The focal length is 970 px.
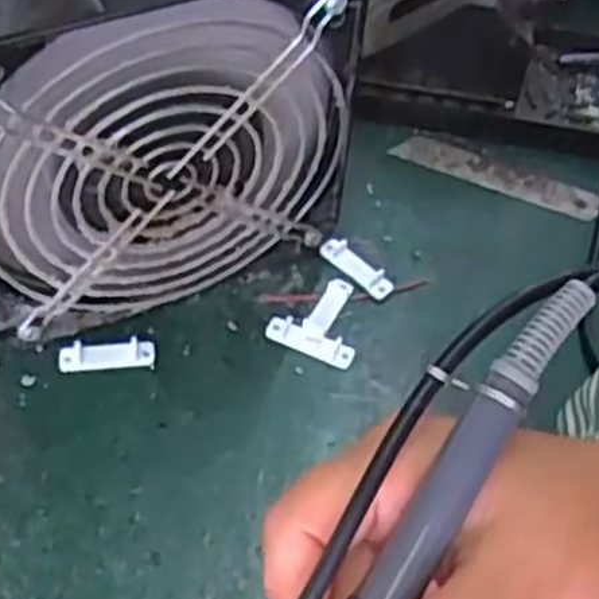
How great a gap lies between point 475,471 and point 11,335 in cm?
21.4

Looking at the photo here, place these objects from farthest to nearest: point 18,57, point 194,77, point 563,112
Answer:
point 563,112 > point 194,77 > point 18,57

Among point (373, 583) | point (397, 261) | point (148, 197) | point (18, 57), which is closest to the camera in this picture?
point (373, 583)

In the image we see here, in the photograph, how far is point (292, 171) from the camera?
375 mm

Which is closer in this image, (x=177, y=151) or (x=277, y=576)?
(x=277, y=576)

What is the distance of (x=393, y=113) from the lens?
1.546 feet

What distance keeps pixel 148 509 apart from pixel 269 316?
9.5 centimetres

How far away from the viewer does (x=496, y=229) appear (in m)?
0.446

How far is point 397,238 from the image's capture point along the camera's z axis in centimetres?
43.3

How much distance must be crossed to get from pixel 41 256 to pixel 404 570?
0.588 feet

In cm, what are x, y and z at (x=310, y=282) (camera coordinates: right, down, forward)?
(0.5, -0.8, 41.8)

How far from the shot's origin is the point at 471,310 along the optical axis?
16.53 inches

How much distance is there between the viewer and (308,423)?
380 millimetres

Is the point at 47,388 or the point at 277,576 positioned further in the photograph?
the point at 47,388

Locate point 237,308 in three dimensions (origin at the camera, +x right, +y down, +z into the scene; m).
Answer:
(-0.026, 0.004, 0.408)

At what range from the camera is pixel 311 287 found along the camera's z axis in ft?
1.367

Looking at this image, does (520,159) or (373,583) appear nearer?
(373,583)

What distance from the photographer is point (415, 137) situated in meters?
0.470

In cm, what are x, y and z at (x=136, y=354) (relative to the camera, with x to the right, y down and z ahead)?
(-6.5, 2.2, 39.0)

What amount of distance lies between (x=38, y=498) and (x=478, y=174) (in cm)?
24.8

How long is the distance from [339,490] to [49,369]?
181 millimetres

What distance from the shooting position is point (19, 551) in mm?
344

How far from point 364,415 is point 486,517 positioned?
5.55 inches
